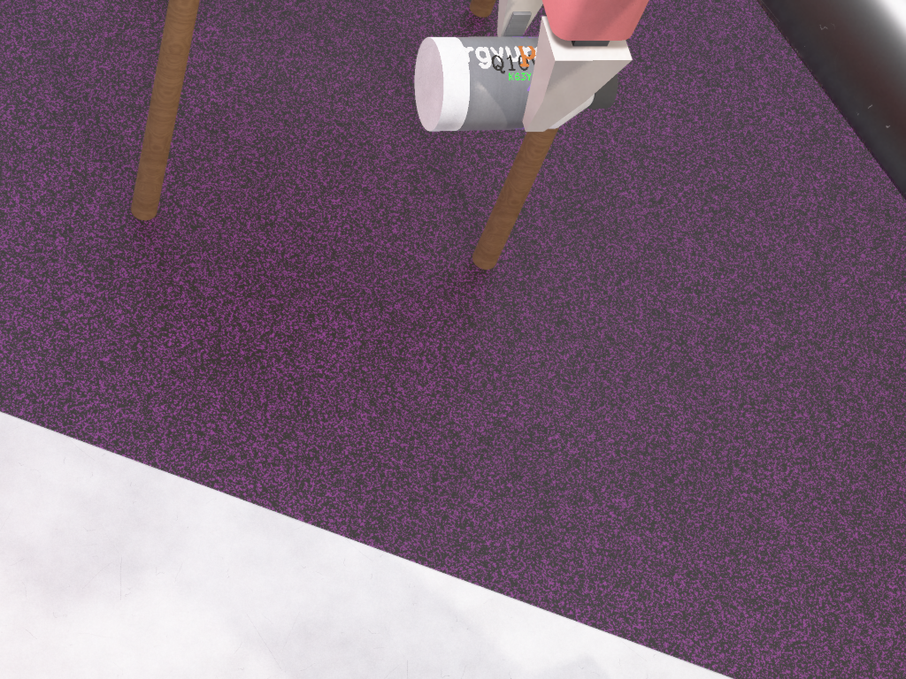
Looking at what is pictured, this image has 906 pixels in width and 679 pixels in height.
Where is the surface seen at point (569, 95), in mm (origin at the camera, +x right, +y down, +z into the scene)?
(61, -129, 1007)

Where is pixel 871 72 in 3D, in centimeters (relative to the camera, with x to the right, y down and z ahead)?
(16.1, -10.3, 73.7)

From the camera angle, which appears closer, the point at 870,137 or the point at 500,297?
the point at 870,137

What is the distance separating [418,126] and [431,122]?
117.6 cm

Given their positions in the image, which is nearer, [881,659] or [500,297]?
[881,659]

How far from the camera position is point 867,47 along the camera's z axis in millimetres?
738

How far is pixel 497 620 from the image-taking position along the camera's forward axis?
1.202 metres

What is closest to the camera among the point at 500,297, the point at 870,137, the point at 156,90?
the point at 870,137

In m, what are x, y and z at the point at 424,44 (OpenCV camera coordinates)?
(-0.016, -0.163, 1.061)

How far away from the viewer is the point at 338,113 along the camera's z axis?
2.206 metres

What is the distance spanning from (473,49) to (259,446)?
0.960m

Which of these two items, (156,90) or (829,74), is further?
(156,90)

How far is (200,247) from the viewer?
6.751 ft

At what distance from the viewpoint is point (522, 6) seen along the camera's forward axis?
106.1 centimetres

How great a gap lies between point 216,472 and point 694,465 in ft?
1.699

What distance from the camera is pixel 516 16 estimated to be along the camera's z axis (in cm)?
106.4

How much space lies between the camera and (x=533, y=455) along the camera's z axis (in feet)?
6.620

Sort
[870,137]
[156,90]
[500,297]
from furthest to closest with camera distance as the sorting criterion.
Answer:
[500,297]
[156,90]
[870,137]

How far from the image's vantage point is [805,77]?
2.429 meters

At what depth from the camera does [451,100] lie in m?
1.037

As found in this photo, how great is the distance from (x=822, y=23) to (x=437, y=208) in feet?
4.662

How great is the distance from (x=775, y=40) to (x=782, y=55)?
2.5cm

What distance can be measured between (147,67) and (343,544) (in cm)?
110.0
